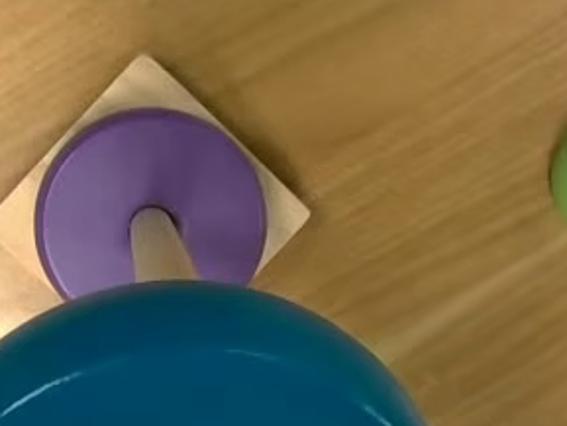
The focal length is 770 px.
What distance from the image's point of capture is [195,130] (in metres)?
0.251

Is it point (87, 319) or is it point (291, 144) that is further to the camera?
point (291, 144)

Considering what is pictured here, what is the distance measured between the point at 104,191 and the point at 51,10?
73 millimetres

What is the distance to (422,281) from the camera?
316mm

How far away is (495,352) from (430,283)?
0.041 meters

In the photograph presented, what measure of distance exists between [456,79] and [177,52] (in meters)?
0.107

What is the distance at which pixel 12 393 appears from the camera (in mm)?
81

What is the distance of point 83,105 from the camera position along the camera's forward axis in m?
0.274

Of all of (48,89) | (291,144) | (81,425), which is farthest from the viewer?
(291,144)

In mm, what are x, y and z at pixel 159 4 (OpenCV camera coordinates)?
(-45, -75, 276)

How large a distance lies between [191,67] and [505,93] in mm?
122

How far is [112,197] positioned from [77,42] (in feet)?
0.209

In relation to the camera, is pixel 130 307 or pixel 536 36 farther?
pixel 536 36

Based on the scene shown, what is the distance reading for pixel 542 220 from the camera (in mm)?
323

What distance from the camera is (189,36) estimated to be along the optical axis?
0.918ft

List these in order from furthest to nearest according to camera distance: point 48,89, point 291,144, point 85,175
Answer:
point 291,144 → point 48,89 → point 85,175

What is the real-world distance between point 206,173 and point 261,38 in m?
0.063

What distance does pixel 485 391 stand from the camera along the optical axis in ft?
1.080

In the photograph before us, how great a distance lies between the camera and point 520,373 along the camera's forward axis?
0.332 m

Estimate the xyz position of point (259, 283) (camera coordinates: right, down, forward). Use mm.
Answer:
(-10, 27, 300)

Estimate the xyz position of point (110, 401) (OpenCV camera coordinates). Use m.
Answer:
(-0.019, 0.021, 0.083)

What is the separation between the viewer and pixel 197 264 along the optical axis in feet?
0.848

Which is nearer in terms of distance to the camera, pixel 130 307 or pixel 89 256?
pixel 130 307
